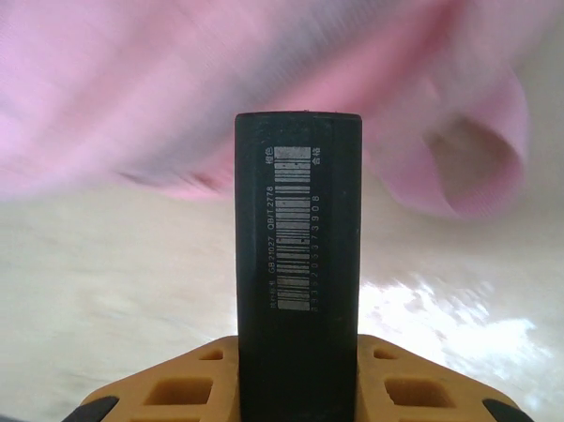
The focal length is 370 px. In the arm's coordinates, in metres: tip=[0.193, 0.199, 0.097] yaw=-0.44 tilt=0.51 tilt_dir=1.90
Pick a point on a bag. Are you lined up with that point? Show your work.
Bag: pixel (122, 91)
Spot straight below the gripper: (300, 356)
Error right in the picture ~ -0.143 m
Error up in the picture ~ 0.096 m
Picture right, in the arm's axes = (cos(yaw), sin(yaw)) = (cos(-0.44), sin(-0.44)) = (0.905, -0.426)
Picture up, in the arm's axes = (-sin(yaw), cos(yaw)) = (0.426, 0.905)
Move = error right * picture right + error up * picture up = -0.143 * (0.905, -0.426) + 0.096 * (0.426, 0.905) = (-0.089, 0.148) m
New position = tip + move = (0.193, 0.199) + (-0.089, 0.148) = (0.104, 0.347) m
Length of the move = sqrt((-0.089)**2 + 0.148**2) = 0.173 m
Lined up (within 0.02 m)? 0.173 >= 0.02, so no
